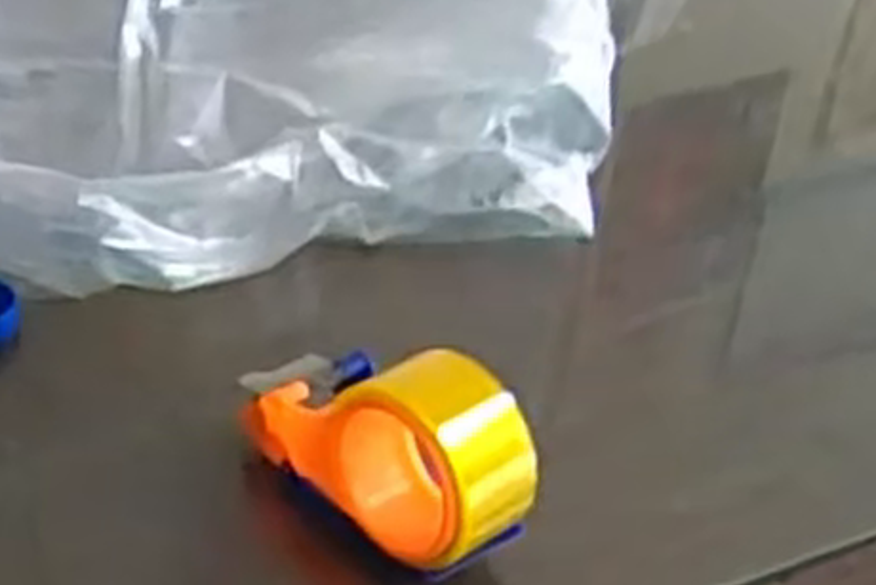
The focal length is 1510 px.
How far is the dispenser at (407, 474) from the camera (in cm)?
73.3
